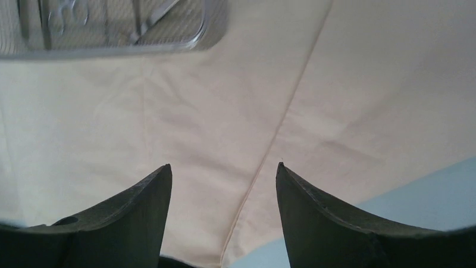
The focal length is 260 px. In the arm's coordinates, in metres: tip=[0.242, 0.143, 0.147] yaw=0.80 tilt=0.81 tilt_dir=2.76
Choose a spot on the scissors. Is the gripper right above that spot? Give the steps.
Scissors: pixel (54, 16)
Spot straight below the gripper: (270, 140)
Gap right in the image ≈ -0.296 m
Gap up in the image ≈ 0.154 m
Image right, in the arm's axes = (cos(yaw), sin(yaw)) = (cos(0.80), sin(0.80)) = (0.697, 0.717)
Image up, in the arm's axes = (-sin(yaw), cos(yaw)) = (-0.717, 0.697)
Move = gap right · image right + gap up · image up = -0.296 · (0.697, 0.717) + 0.154 · (-0.717, 0.697) = (-0.317, -0.105) m
Target = tip + move = (0.242, 0.143) + (-0.317, -0.105) = (-0.075, 0.038) m
Length of the move = √((-0.317)² + (-0.105)²) = 0.334 m
Lined up (within 0.02 m)? 0.334 ≥ 0.02, so no
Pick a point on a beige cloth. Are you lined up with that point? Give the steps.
Beige cloth: pixel (82, 122)
Spot straight below the gripper: (270, 140)
Gap right in the image ≈ -0.266 m
Gap up in the image ≈ 0.011 m
Image right, in the arm's axes = (cos(yaw), sin(yaw)) = (cos(0.80), sin(0.80)) = (0.697, 0.717)
Image up, in the arm's axes = (-sin(yaw), cos(yaw)) = (-0.717, 0.697)
Move = gap right · image right + gap up · image up = -0.266 · (0.697, 0.717) + 0.011 · (-0.717, 0.697) = (-0.193, -0.183) m
Target = tip + move = (0.242, 0.143) + (-0.193, -0.183) = (0.049, -0.040) m
Length of the move = √((-0.193)² + (-0.183)²) = 0.266 m
Lined up (within 0.02 m)? 0.266 ≥ 0.02, so no
